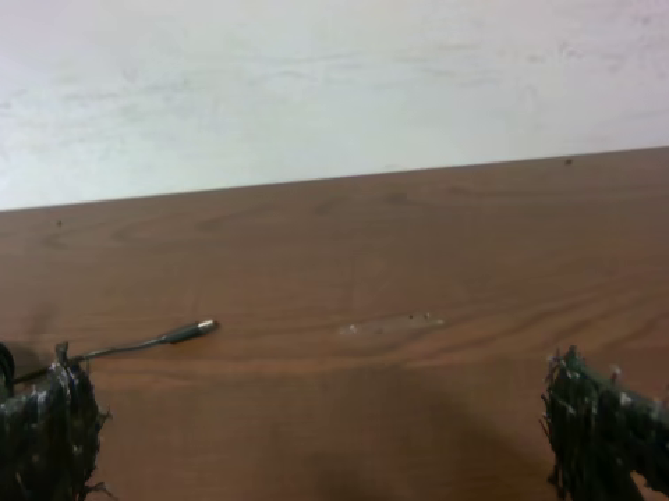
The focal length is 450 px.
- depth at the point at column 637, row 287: 0.366 m
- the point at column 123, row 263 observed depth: 0.474 m
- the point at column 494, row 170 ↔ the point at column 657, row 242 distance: 0.212 m
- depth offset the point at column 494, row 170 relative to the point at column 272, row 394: 0.276 m
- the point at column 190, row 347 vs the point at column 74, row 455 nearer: the point at column 74, row 455
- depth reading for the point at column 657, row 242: 0.415 m
